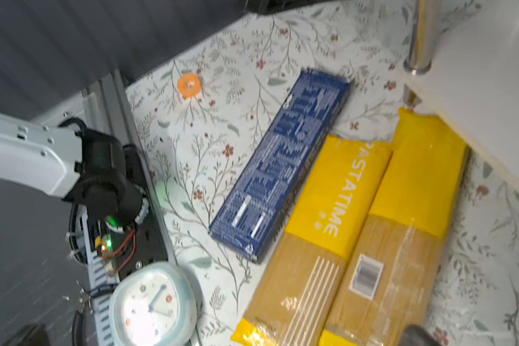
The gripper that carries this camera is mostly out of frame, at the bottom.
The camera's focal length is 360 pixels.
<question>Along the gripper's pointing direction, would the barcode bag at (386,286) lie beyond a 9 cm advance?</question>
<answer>Yes.</answer>
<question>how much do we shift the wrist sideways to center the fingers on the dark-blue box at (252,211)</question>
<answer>Right: 4.2 cm.</answer>
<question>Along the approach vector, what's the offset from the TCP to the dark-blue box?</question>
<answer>Roughly 30.0 cm.</answer>
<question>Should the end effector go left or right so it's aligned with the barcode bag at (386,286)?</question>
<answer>Right.</answer>
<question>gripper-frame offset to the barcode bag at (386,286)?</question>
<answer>Right: 17.1 cm, down: 19.8 cm, forward: 19.9 cm.</answer>
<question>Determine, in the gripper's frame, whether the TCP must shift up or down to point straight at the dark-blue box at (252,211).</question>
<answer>Down.</answer>
